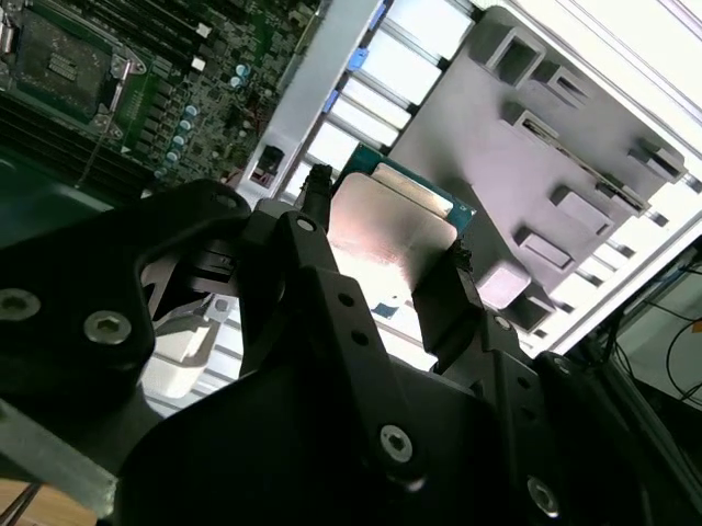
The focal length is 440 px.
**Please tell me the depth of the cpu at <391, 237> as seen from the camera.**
Around 0.142 m.

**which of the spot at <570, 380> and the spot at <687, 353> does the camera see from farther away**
The spot at <687, 353> sits farther back.

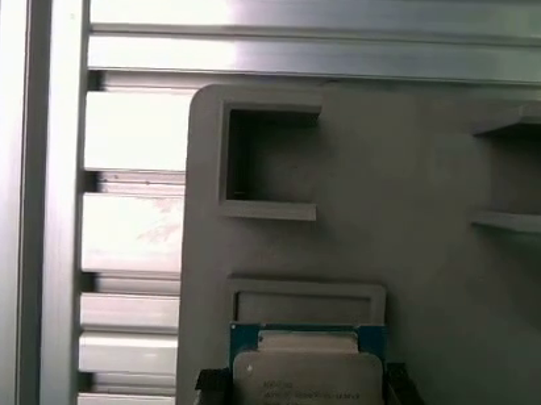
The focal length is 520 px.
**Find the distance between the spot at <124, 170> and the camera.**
Approximately 0.207 m.

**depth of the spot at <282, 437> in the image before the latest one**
0.064 m or so.

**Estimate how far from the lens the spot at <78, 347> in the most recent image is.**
Depth: 0.211 m.

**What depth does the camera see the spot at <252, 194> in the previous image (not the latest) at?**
Roughly 0.204 m from the viewpoint.

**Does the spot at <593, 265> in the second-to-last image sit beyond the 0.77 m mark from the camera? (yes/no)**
No

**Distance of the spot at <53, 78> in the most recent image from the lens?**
It's 0.206 m away.

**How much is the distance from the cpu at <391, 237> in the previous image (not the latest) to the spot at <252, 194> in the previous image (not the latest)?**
I get 0.088 m.

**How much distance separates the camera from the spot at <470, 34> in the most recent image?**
It's roughly 0.203 m from the lens.

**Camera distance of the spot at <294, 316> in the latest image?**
0.189 m.

